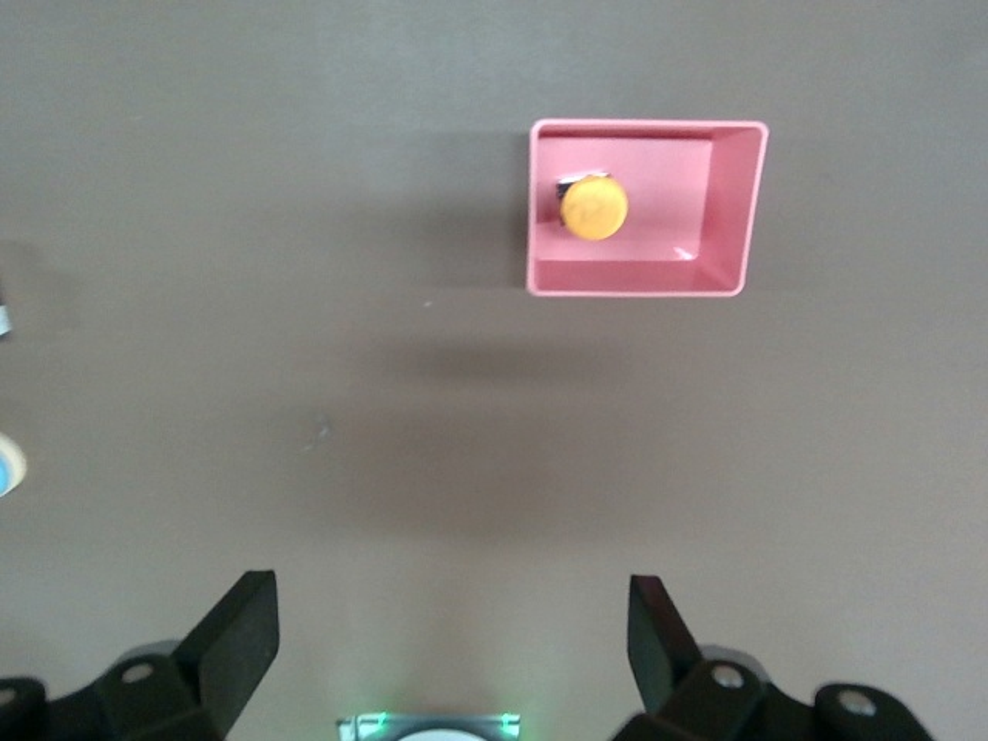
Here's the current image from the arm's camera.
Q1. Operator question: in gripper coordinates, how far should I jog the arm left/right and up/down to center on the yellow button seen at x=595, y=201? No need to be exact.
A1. 7 centimetres right, then 14 centimetres up

